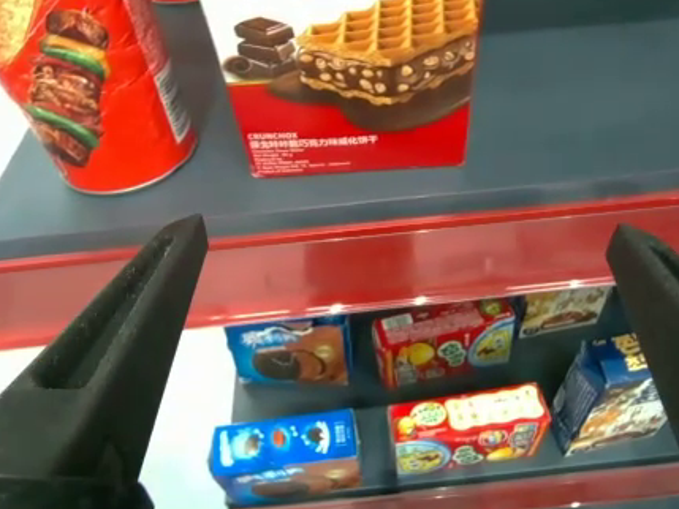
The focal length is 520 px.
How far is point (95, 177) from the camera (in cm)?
22.0
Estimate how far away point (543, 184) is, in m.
0.21
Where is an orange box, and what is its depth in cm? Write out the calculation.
Location: (466, 429)
Endpoints: (394, 441), (550, 416)
Span in pixels = √((550 - 394)² + (441 - 416)²) = 158 px
Physical span ≈ 14.2 cm
Distance = focal length · physical span / span in pixels = 520 · 14.2 / 158 = 46.7 cm
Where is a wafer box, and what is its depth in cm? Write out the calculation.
Location: (345, 48)
Endpoints: (225, 76), (472, 76)
Span in pixels = 472 - 225 = 247 px
Physical span ≈ 9.1 cm
Distance = focal length · physical span / span in pixels = 520 · 9.1 / 247 = 19.2 cm
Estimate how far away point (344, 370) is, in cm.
57.0
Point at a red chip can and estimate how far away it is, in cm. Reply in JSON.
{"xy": [60, 30], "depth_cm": 17.7}
